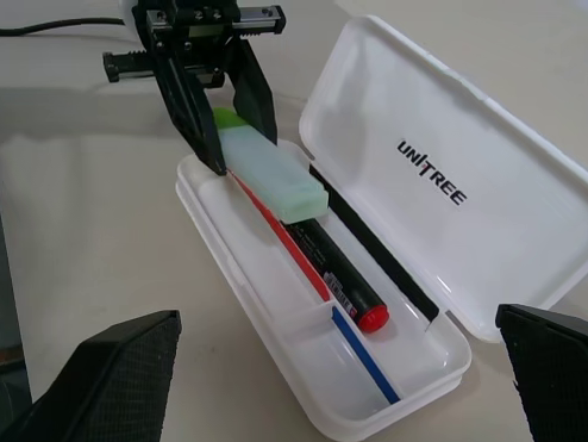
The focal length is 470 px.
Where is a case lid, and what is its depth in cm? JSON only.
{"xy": [490, 217], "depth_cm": 23.1}
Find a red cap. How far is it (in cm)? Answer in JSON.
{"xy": [374, 321], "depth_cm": 24.2}
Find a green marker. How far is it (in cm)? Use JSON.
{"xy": [276, 178], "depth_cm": 21.7}
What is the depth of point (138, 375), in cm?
7.8
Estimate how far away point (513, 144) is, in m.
0.217
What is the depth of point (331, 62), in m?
0.293
